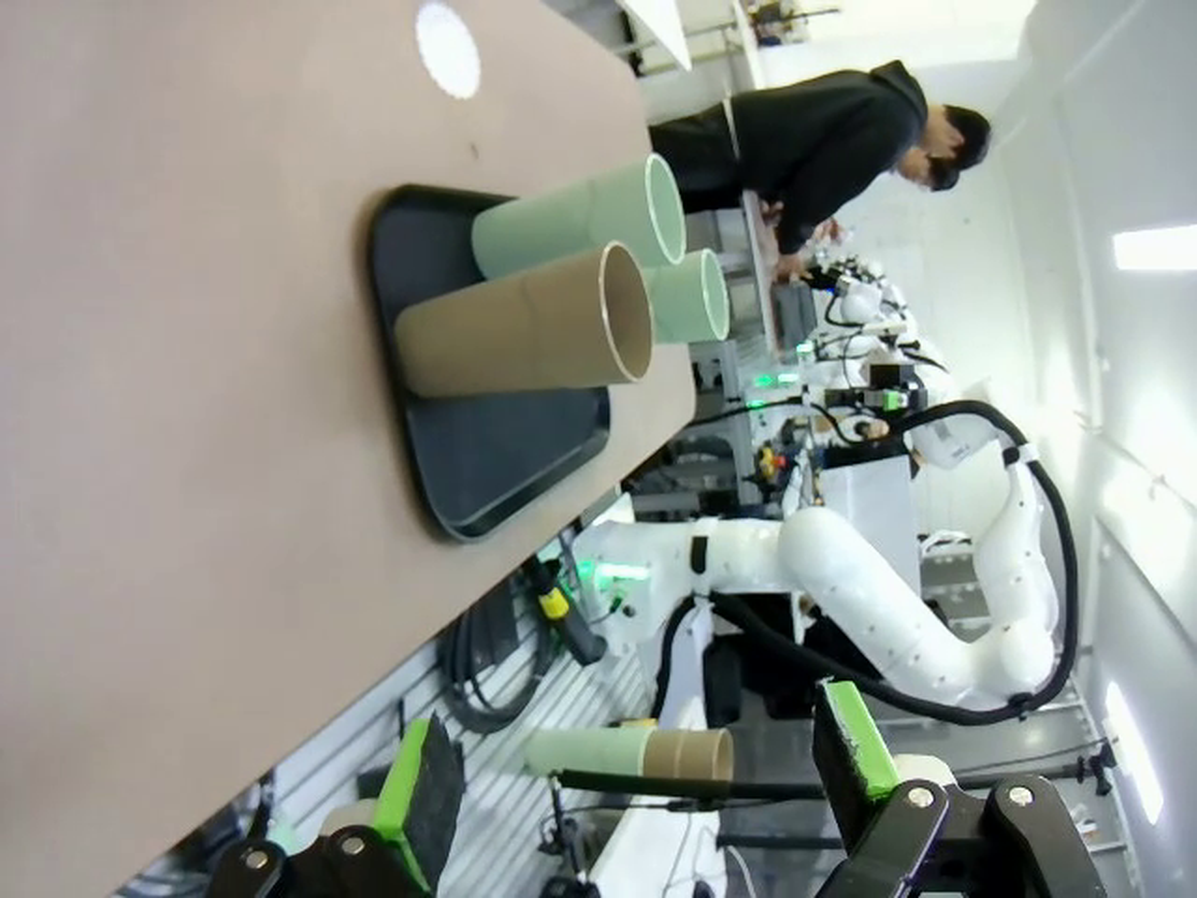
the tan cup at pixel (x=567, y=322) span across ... 7.0 centimetres.
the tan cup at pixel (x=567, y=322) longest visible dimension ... 16.6 centimetres.
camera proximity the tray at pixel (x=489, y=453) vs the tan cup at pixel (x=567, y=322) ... The tan cup.
